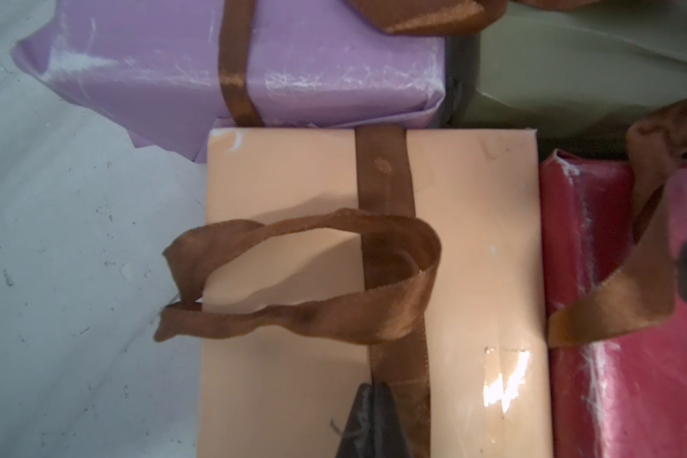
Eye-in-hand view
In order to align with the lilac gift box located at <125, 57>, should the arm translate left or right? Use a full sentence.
Relative to my fingers, the lilac gift box located at <125, 57> is on my left.
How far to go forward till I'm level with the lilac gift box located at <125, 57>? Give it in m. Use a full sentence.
To be level with the lilac gift box located at <125, 57>, the gripper must still advance 0.043 meters.
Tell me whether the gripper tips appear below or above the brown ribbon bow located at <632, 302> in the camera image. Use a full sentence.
In the camera image, the gripper tips are below the brown ribbon bow located at <632, 302>.
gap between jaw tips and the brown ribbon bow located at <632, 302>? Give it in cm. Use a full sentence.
Measured at the fingertips, my distance to the brown ribbon bow located at <632, 302> is 8.4 centimeters.
